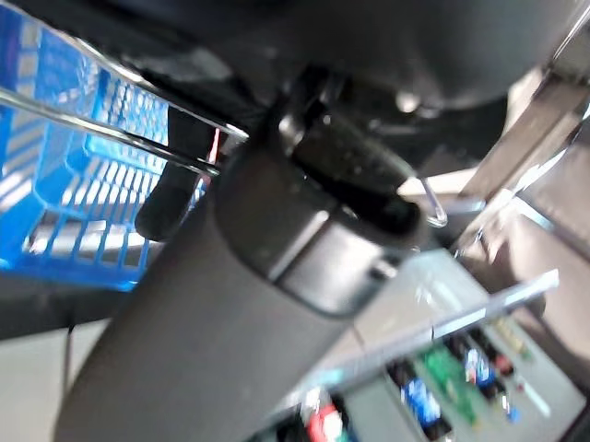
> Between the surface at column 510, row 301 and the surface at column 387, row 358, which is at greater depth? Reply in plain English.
Looks like the surface at column 510, row 301.
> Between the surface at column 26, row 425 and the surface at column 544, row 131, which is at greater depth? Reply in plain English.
Looks like the surface at column 544, row 131.
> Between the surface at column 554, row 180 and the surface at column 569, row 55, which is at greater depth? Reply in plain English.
Looks like the surface at column 554, row 180.
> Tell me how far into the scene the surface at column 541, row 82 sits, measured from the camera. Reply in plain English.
Approximately 41.6 inches.
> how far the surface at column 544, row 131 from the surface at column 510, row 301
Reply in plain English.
28.6 inches or so.
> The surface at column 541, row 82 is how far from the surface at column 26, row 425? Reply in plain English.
Best guess: 72.9 inches.
